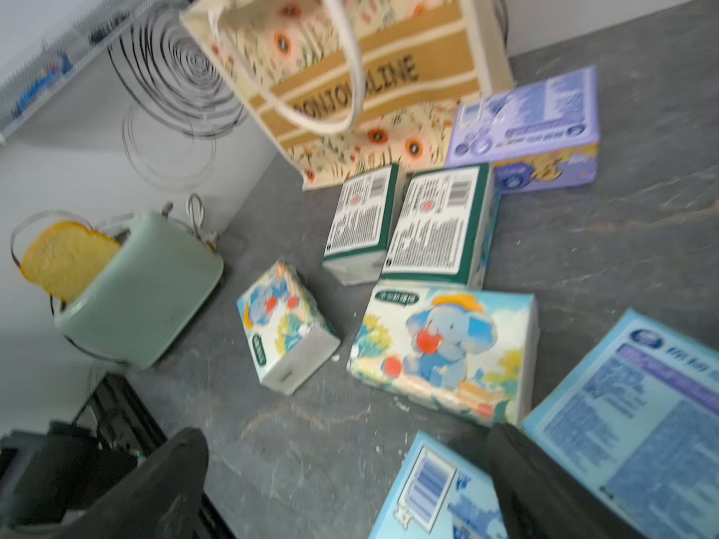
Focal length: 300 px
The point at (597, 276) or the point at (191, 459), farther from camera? point at (597, 276)
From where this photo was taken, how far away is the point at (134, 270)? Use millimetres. 462
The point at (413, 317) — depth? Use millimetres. 262
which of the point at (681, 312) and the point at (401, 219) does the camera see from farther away point at (401, 219)
